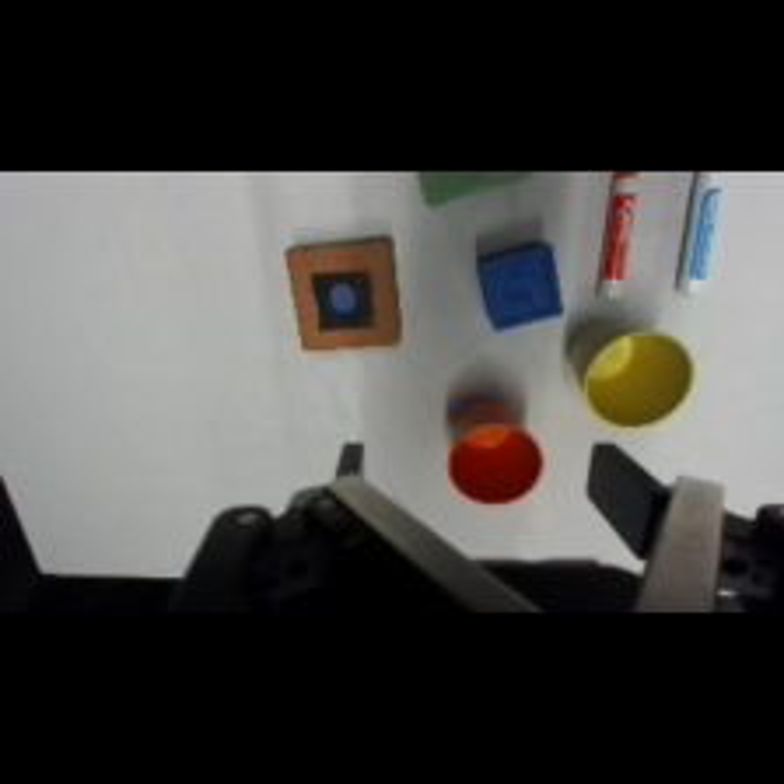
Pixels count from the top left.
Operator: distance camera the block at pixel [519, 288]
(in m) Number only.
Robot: 0.344
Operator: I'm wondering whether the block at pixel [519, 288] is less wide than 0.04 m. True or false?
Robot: false
